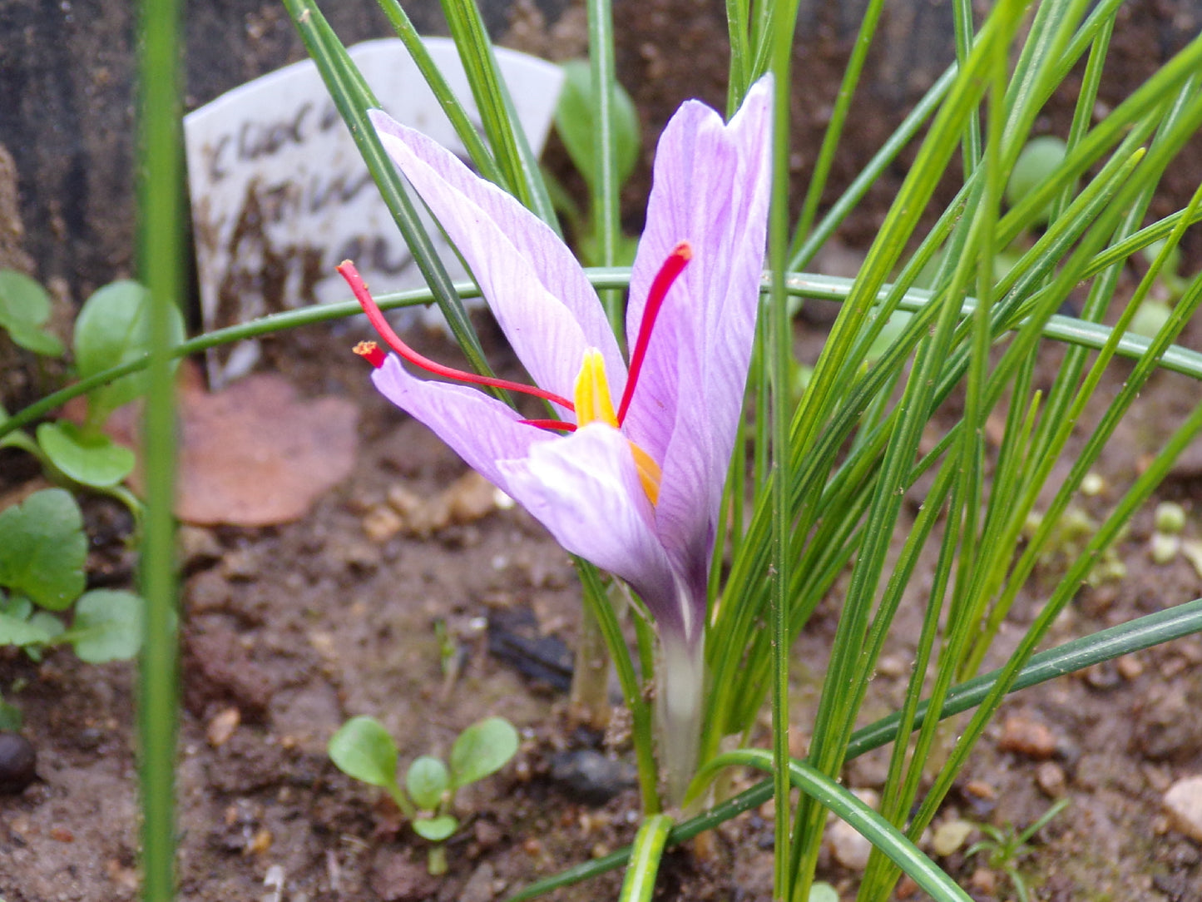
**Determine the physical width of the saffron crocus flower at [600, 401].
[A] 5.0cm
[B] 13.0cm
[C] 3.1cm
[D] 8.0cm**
[C]

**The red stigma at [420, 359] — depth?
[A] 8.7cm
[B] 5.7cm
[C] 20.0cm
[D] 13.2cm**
[D]

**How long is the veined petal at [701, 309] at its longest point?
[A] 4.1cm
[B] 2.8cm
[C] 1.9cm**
[A]

